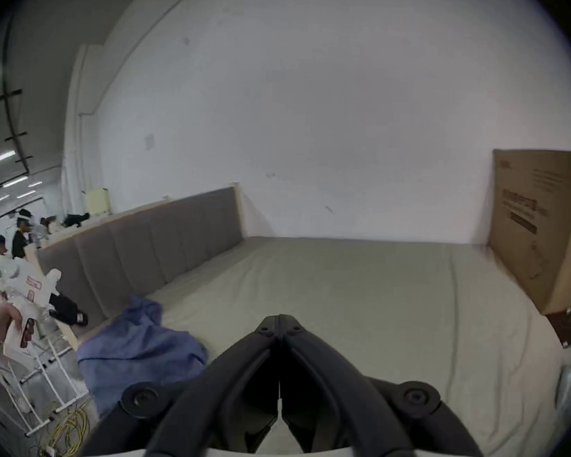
**Question:** I'd like the distance from the camera to the point at 138,157. Tell me briefly.
**Answer:** I'd say 1689 mm.

**Question:** How far is the point at 238,327 from me, looking through this camera? Tell me briefly.
**Answer:** Looks like 481 mm.

**Question:** 310 mm — is the point at 269,274 closer than that to the camera? Answer yes or no.
**Answer:** No.

**Question:** which of the point at 260,278 and the point at 116,191 does the camera see from farther away
Tell me briefly.
**Answer:** The point at 116,191 is the more distant one.

